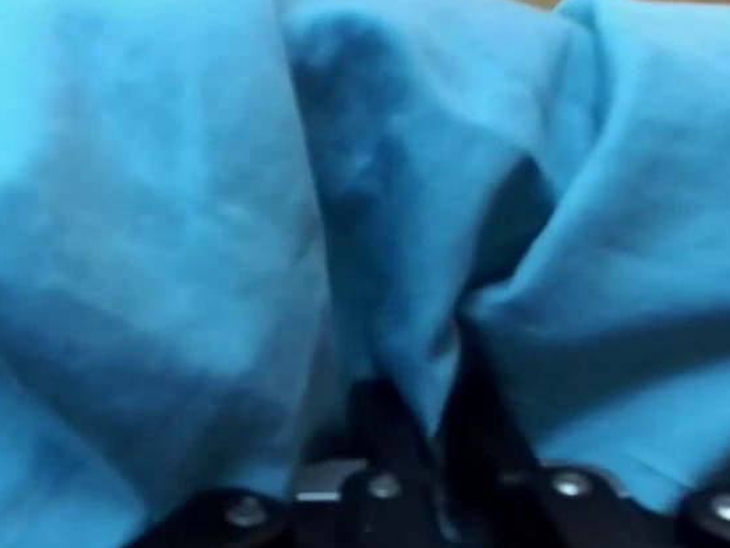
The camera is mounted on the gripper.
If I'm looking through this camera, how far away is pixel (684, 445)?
Looks like 14.1 cm.
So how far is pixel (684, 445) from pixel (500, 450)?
roughly 2.5 cm
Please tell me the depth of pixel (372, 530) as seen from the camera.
Somewhere near 11.3 cm.
